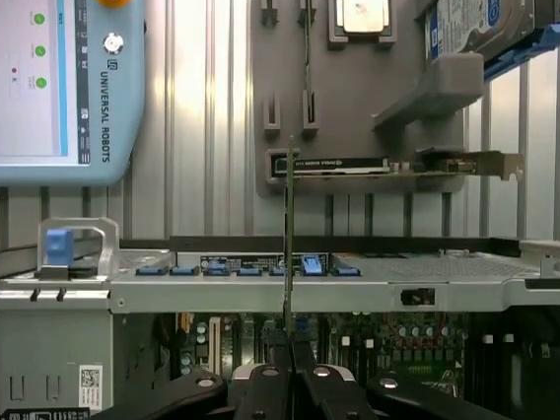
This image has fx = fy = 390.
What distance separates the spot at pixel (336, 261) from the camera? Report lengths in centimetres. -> Relative to the camera, the spot at pixel (336, 261) sits at a depth of 33.6 cm.
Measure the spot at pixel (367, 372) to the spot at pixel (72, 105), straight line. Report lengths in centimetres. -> The real-world distance between the spot at pixel (367, 372) and the spot at pixel (72, 105) is approximately 36.8 cm.
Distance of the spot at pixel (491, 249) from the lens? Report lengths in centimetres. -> Measured from the camera, the spot at pixel (491, 249) is 37.7 cm away.
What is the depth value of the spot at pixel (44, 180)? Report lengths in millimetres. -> From where the picture was taken, the spot at pixel (44, 180) is about 340 mm away.
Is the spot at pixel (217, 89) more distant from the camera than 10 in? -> Yes.
